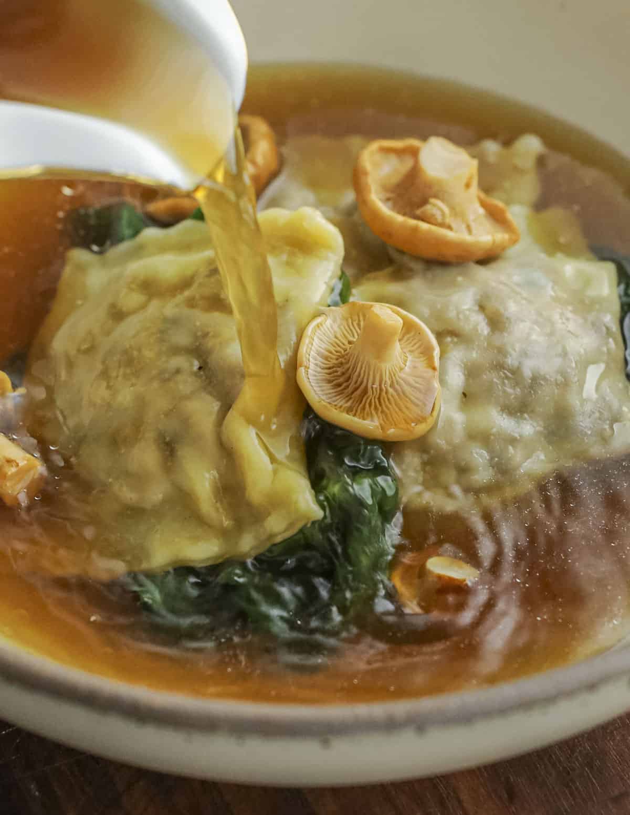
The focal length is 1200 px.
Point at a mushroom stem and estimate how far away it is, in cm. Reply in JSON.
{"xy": [380, 336], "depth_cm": 17.9}
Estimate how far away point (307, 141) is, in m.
0.255
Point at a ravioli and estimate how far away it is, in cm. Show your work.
Position in the image: (178, 392)
Endpoints: (169, 565), (188, 221)
Size in the image = √((188 - 169)² + (565 - 221)²) = 345 px
Real size ≈ 5.6 cm
Depth = focal length × real size / size in the image = 1200 × 5.6 / 345 = 19.5 cm
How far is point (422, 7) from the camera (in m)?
0.255
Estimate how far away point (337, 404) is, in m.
0.185
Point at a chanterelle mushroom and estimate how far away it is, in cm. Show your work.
Position in the image: (430, 201)
Endpoints: (357, 159), (510, 245)
Size in the image = √((510 - 357)² + (245 - 159)²) = 176 px
Real size ≈ 3.2 cm
Depth = focal length × real size / size in the image = 1200 × 3.2 / 176 = 21.8 cm
